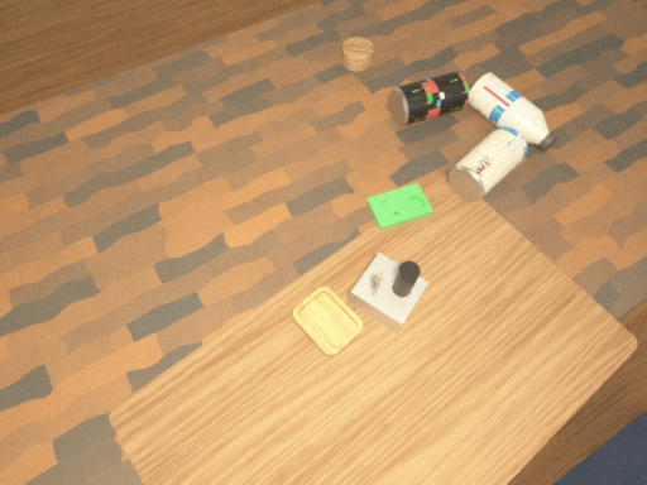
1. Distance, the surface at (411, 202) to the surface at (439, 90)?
7.9 inches
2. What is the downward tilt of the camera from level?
62 degrees
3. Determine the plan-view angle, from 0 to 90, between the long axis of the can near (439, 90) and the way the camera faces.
67 degrees
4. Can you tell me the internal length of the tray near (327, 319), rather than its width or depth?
2.9 inches
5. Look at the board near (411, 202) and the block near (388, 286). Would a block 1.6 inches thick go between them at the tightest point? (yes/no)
Yes
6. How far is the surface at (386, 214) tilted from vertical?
89 degrees
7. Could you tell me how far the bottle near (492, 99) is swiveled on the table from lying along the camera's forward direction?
41 degrees
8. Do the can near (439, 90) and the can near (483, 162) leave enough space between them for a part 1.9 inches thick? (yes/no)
Yes
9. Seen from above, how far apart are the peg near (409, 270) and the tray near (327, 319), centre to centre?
4.2 inches
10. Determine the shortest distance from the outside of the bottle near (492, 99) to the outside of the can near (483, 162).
0.9 inches
